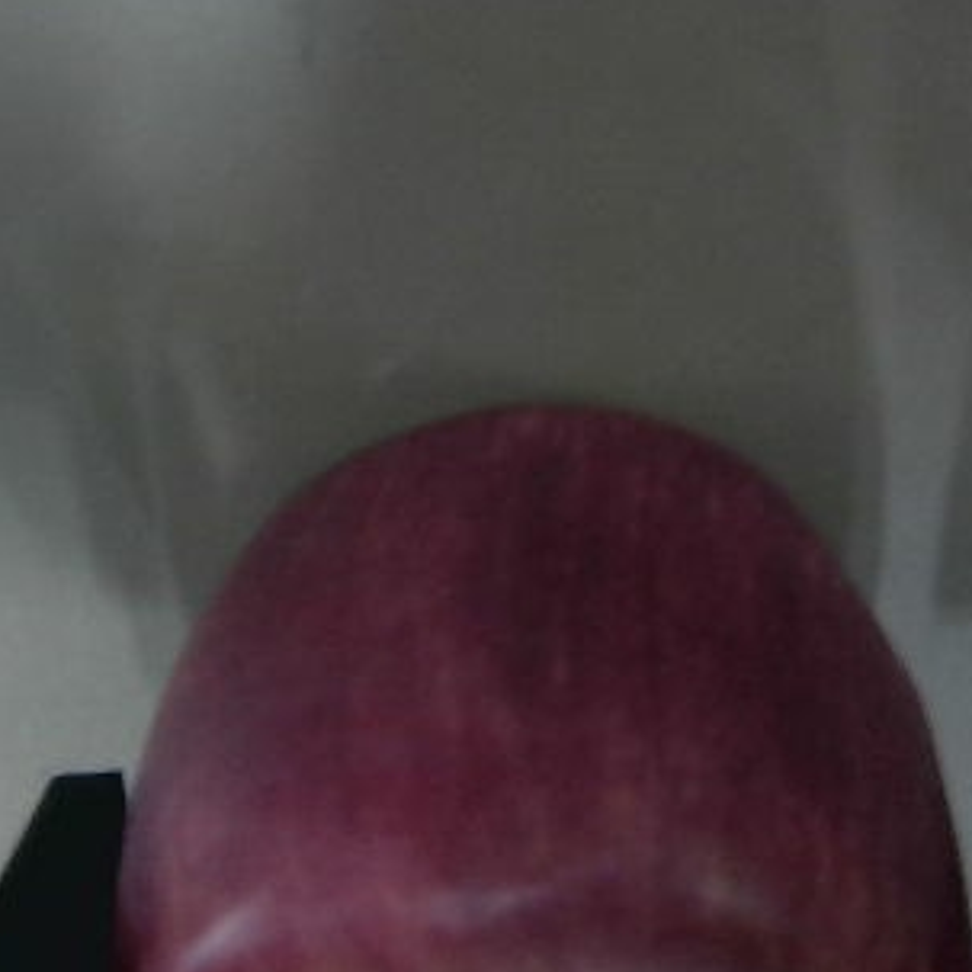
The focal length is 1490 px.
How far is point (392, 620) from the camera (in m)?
0.125
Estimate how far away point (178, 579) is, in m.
0.157
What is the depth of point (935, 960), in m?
0.118
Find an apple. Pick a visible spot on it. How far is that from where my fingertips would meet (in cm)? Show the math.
Where the fingertips would meet: at (553, 805), depth: about 16.0 cm
Apple: at (540, 745), depth: about 11.5 cm
Forward = object depth - fingertip depth = 11.5 - 16.0 = -4.5 cm
Right of the fingertips: about -0.5 cm
Down from the fingertips: about -2.1 cm
Distance = sqrt(forward^2 + right^2 + down^2) = sqrt((-4.5)^2 + (-0.5)^2 + (-2.1)^2) = 5.0 cm
